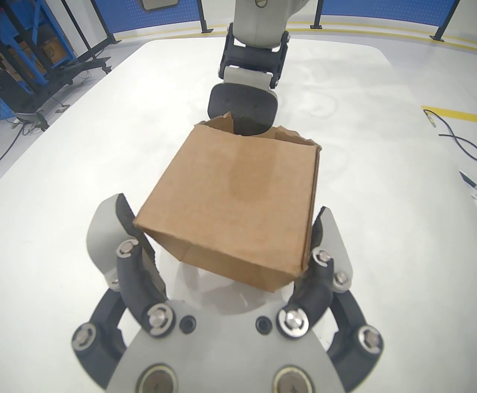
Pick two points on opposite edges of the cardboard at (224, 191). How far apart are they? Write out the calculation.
Physical size ≈ 8.3 cm
Edge pixels: (165, 171), (311, 222)
Size in the image = √((311 − 165)² + (222 − 171)²) = 155 px
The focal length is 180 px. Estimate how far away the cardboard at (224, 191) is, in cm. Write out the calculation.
Distance from the camera = focal length × physical size ÷ size in the image = 180 × 8.3 ÷ 155 = 9.6 cm
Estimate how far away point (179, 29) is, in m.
2.402
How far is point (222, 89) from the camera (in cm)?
14.4
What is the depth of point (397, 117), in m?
0.238
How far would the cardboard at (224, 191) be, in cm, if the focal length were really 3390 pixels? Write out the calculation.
Distance from the camera = focal length × physical size ÷ size in the image = 3390 × 8.3 ÷ 155 = 181.5 cm
